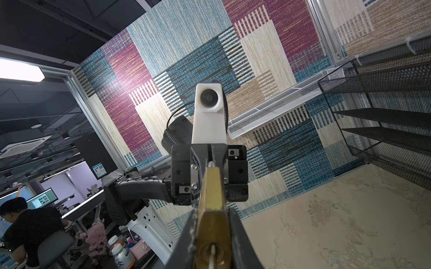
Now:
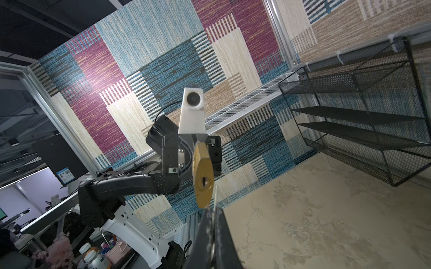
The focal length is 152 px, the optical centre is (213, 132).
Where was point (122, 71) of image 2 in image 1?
[149, 72]
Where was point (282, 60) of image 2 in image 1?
[323, 54]
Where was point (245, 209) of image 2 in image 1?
[273, 222]
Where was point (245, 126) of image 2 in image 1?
[275, 130]
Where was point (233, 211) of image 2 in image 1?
[259, 223]
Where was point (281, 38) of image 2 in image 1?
[323, 28]
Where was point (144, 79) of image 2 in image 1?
[170, 80]
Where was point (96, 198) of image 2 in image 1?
[119, 198]
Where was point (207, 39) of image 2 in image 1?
[236, 35]
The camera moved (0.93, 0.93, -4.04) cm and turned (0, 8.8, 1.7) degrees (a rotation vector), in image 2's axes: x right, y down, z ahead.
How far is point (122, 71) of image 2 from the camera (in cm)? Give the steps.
Match in image 1: (149, 72)
Lens distortion: small
With the camera's turn undone = (149, 72) rotated by (0, -8.8, -1.7) degrees = (117, 69)
Parallax in x = 117 - 122 = -5 px, too small to triangulate
Estimated depth: about 65.2 cm
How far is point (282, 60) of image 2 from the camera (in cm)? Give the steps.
Match in image 1: (323, 54)
Lens distortion: small
With the camera's turn undone = (323, 54) rotated by (0, -8.8, -1.7) degrees = (289, 58)
Parallax in x = 289 - 282 = 7 px, too small to triangulate
Estimated depth: about 70.5 cm
